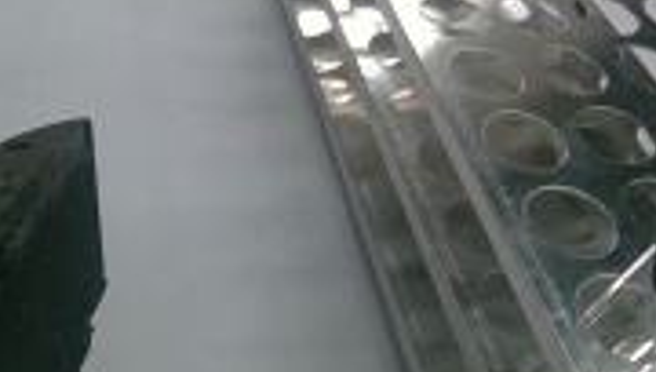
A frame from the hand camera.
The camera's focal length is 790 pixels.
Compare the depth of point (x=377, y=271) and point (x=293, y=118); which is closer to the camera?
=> point (x=377, y=271)
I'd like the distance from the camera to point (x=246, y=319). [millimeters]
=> 220 mm
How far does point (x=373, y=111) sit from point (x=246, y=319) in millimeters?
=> 68 mm
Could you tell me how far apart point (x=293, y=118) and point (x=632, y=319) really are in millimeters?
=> 154 mm
